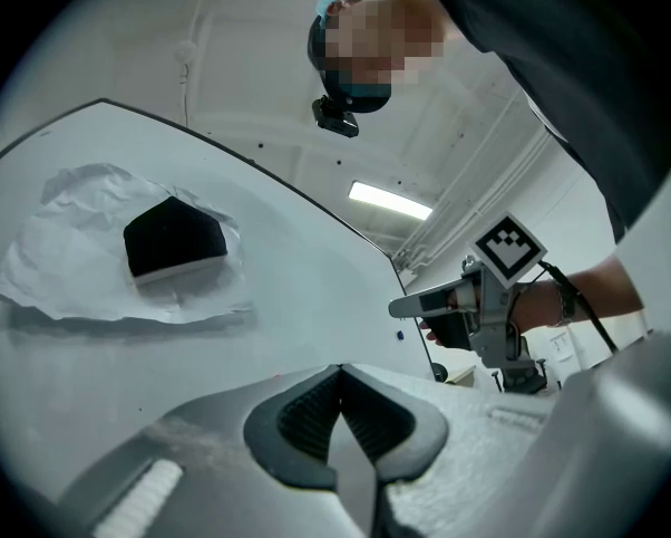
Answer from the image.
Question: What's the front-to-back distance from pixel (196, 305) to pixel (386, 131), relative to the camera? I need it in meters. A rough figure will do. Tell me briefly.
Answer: 1.80 meters farther.

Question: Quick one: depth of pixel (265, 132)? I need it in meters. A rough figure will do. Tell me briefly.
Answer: Pixel (265, 132) sits about 1.70 meters away.

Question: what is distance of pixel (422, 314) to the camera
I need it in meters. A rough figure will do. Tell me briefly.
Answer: Looks like 0.18 meters.

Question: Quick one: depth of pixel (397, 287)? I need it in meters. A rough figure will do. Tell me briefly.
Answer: The camera is 0.68 meters from pixel (397, 287).

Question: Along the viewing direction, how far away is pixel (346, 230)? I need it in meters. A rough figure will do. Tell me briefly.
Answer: It's 0.59 meters away.

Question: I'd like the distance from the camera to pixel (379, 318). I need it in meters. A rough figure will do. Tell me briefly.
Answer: About 0.42 meters.

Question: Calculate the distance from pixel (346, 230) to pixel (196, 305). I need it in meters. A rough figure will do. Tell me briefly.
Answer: That's roughly 0.51 meters.

